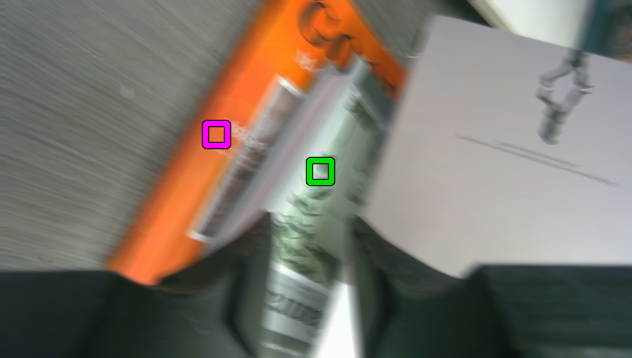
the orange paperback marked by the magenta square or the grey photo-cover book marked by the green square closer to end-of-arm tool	the grey photo-cover book
